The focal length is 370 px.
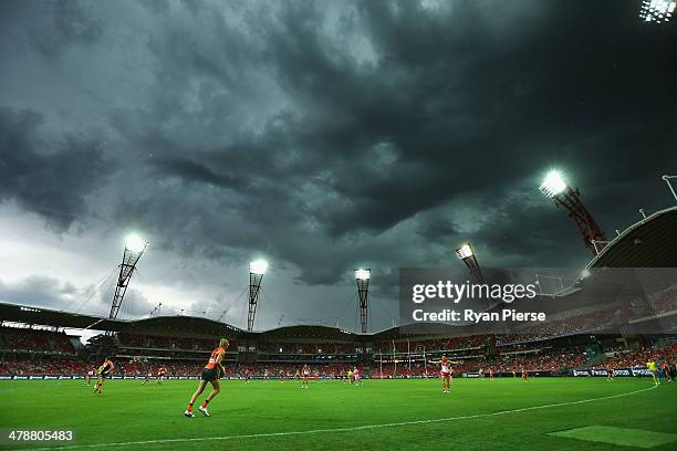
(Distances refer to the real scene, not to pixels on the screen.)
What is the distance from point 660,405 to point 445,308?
61184mm

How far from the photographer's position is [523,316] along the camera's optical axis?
77.3 metres

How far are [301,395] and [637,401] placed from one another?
55.3 feet

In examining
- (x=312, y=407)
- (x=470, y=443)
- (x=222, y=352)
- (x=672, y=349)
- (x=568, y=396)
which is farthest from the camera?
(x=672, y=349)

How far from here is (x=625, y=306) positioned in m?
54.0

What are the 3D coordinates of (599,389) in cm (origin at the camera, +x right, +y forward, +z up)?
(1489, 2105, -939)

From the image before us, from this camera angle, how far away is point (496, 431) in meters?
7.55

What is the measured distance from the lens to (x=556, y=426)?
26.5 feet

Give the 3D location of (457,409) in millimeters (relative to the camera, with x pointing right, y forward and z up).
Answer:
(3880, 12016, -6009)

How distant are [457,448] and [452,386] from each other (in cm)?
2811

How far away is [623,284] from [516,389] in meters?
39.2

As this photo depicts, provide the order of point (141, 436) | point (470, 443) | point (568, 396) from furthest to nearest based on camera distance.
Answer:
point (568, 396), point (141, 436), point (470, 443)

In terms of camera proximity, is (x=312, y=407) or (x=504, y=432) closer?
(x=504, y=432)

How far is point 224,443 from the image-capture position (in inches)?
261

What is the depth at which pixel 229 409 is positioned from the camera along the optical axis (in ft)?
42.9

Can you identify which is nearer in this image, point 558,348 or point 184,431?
point 184,431

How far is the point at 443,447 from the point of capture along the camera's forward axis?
6133mm

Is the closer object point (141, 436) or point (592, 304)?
point (141, 436)

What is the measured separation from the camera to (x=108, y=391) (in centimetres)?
2706

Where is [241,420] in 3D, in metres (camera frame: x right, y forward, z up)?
(-2.61, 9.92, -5.26)

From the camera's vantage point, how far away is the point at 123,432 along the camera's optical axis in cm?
813

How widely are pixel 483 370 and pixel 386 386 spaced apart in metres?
38.5

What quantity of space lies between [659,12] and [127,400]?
3397cm
